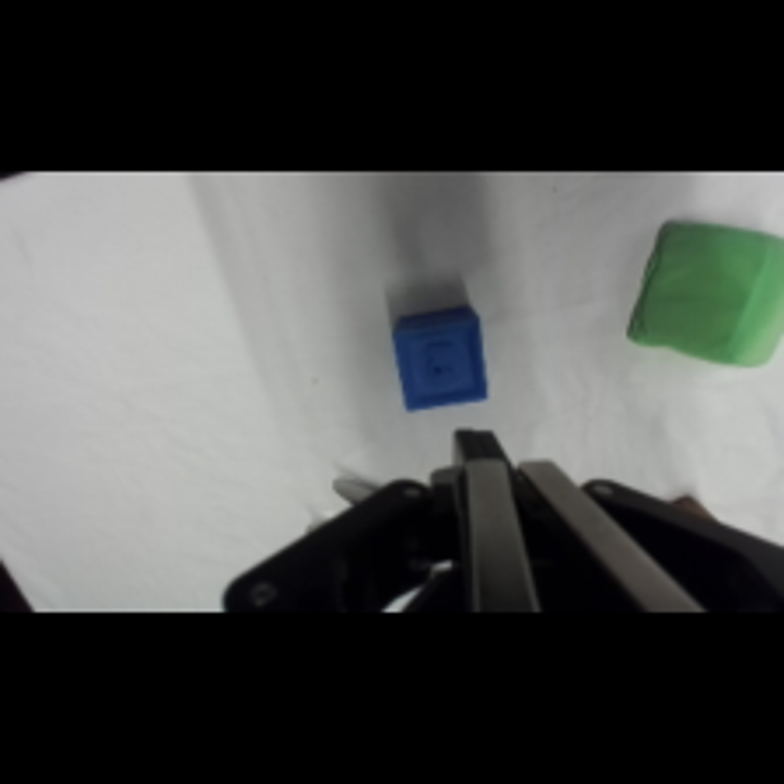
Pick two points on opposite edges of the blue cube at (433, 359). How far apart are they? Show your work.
Physical span: about 5.1 cm
Endpoints: (401, 364), (481, 352)
Apparent span = sqrt((481 - 401)^2 + (364 - 352)^2) = 81 px
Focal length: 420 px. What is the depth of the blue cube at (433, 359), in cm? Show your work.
Depth = focal length * physical span / apparent span = 420 * 5.1 / 81 = 26.4 cm
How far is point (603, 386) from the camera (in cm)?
32.0
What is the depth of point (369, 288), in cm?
30.6
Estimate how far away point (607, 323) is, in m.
0.306
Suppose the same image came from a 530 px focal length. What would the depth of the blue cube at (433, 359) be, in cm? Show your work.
Depth = focal length * physical span / apparent span = 530 * 5.1 / 81 = 33.4 cm
